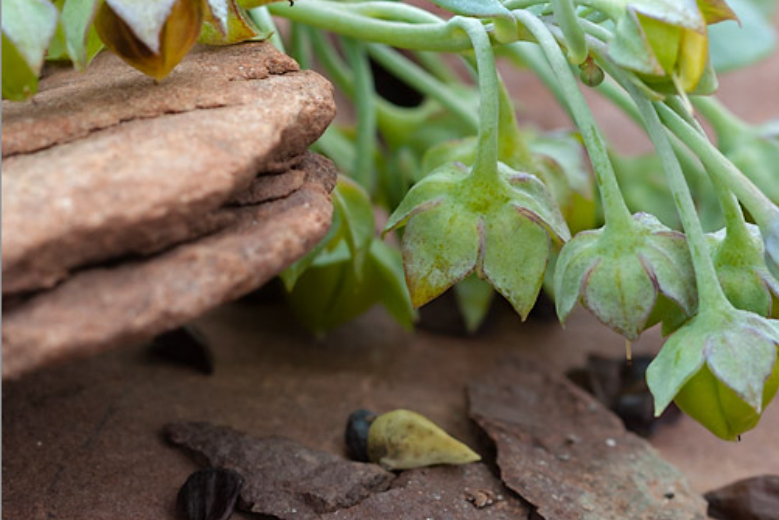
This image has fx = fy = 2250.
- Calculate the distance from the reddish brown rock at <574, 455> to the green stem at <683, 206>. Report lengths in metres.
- 0.023 m
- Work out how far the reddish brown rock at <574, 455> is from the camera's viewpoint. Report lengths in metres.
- 0.133 m
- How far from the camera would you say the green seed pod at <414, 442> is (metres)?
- 0.129 m
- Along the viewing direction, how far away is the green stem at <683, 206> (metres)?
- 0.117 m
